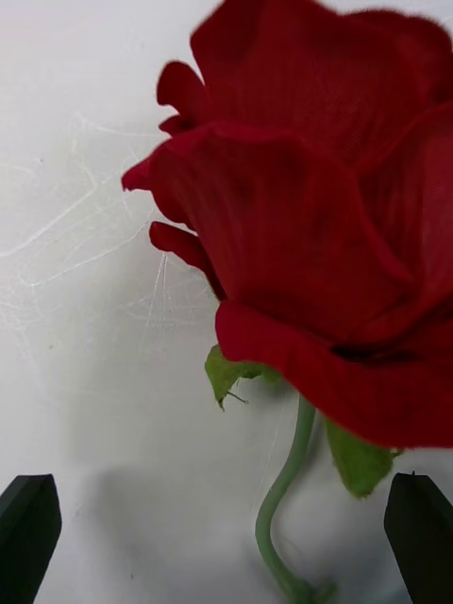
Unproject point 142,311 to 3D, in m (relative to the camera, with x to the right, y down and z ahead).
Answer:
(-0.028, 0.003, 0.124)

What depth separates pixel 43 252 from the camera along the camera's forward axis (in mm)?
129

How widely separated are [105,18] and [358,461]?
0.531 feet

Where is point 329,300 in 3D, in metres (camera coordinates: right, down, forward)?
(0.019, 0.000, 0.066)

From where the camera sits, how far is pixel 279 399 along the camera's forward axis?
11.8 centimetres

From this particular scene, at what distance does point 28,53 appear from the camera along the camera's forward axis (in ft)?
0.44

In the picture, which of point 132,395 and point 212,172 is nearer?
point 212,172

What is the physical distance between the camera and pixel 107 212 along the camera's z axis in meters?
0.13

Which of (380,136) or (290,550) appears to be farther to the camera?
(290,550)

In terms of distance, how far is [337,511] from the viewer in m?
0.11

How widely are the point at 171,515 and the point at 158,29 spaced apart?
0.17m

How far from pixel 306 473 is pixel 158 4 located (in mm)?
169

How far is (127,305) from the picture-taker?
0.410ft

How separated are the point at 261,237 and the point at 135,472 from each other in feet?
0.31

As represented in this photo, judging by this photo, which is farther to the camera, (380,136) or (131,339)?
(131,339)

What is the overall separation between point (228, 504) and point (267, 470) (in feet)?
0.06

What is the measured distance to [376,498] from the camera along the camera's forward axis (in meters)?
0.11

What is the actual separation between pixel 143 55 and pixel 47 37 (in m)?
0.04

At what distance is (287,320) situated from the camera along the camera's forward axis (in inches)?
2.83

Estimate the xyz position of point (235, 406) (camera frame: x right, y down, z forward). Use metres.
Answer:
(0.004, 0.034, 0.119)

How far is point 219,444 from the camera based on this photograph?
0.390ft
